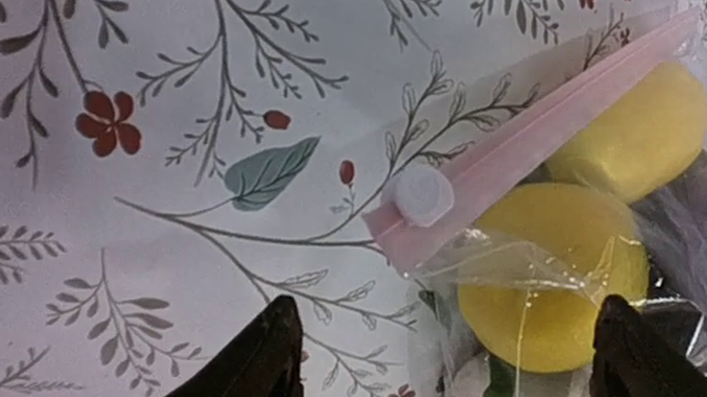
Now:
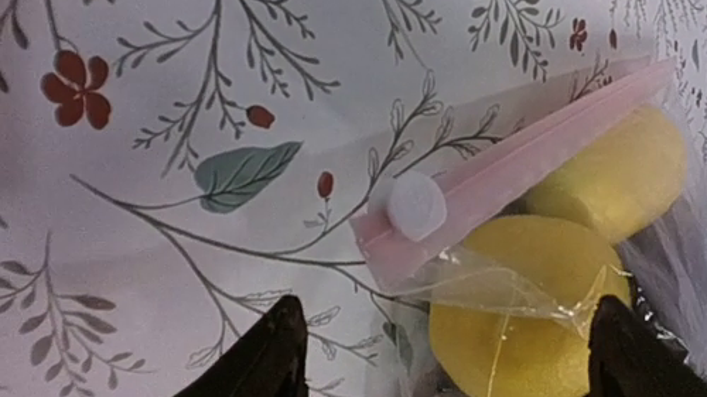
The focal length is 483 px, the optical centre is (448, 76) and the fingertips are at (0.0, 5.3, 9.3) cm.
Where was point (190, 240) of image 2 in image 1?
[228, 238]
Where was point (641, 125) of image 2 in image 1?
[658, 84]
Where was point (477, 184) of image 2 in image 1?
[486, 165]
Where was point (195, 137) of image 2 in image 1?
[220, 147]
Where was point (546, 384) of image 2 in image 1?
[568, 346]
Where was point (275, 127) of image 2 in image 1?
[292, 127]
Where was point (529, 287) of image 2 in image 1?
[544, 260]
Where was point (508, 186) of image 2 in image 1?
[518, 164]
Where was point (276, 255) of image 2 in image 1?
[309, 240]
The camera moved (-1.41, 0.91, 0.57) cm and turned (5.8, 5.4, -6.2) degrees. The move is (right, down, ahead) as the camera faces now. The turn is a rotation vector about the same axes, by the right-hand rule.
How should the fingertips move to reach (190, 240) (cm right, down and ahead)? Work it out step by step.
Match in image 1: (228, 238)
Lens distortion: too large to triangulate
Depth by eye ≈ 11.1 cm
Right of the camera ≈ -6.9 cm
Down from the camera ≈ 4.4 cm
Offset = (right, down, depth) − fingertips = (-6.9, 4.4, 11.1) − (0.0, 5.3, 9.3) = (-6.9, -0.9, 1.8) cm
Is that point where the fingertips would close? no
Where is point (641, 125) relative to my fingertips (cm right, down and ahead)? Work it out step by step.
Match in image 1: (658, 84)
Lens distortion: large, but it has little effect on this depth
Corrected for the turn = (658, 84) rotated by (-5.8, -5.4, 6.2) degrees = (603, 152)
Parallax in x = 603 − 641 = -38 px
Pixels from centre = 603 − 448 = 155 px
Depth = (focal length × move right − pixels from centre × move ahead) ÷ parallax = (483 × (-1.41) − 155 × 0.57) ÷ (-38) = (-681.03 − 88.35) ÷ (-38) = -769.38 ÷ (-38) = 20.2 cm
Right of the camera ≈ 8.6 cm
Down from the camera ≈ 2.2 cm
Offset = (right, down, depth) − fingertips = (8.6, 2.2, 20.2) − (0.0, 5.3, 9.3) = (8.6, -3.1, 10.9) cm
Is that point where the fingertips would close? no
